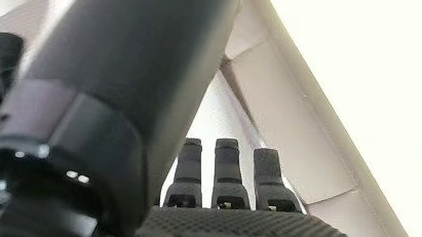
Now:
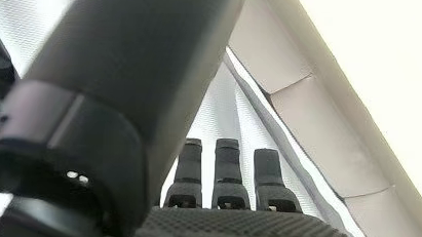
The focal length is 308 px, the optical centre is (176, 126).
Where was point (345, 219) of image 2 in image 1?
out of view
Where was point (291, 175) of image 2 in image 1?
out of view
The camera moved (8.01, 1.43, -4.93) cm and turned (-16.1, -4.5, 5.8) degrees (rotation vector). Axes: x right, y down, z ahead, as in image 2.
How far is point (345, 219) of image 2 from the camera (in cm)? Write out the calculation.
Same point in image 1: out of view, so can't triangulate
Depth by eye ≈ 58.9 cm
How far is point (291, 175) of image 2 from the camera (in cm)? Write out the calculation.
Same point in image 1: out of view, so can't triangulate
Depth by eye ≈ 52.9 cm
